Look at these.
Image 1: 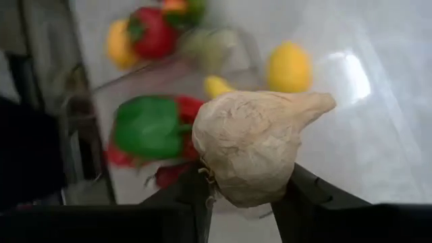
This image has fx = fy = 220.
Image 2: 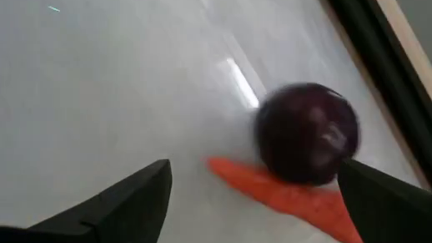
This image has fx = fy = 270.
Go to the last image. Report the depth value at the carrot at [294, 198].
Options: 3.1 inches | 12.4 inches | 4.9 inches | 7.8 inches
7.8 inches

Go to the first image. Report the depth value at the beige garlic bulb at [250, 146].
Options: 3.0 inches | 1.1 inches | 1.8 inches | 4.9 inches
3.0 inches

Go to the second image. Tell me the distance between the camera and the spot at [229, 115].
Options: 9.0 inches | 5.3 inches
9.0 inches

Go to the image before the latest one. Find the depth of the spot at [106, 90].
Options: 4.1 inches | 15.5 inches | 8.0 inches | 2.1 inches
15.5 inches

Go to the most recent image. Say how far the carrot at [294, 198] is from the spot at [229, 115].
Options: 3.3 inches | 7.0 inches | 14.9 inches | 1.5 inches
3.3 inches

